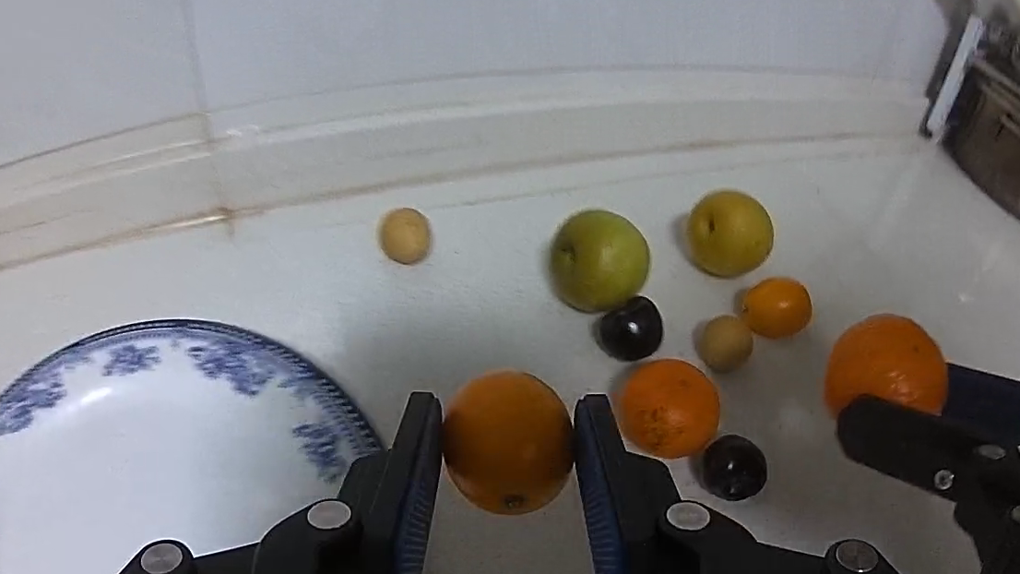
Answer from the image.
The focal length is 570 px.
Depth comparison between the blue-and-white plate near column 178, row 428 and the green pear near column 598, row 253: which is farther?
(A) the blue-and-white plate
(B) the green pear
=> (B) the green pear
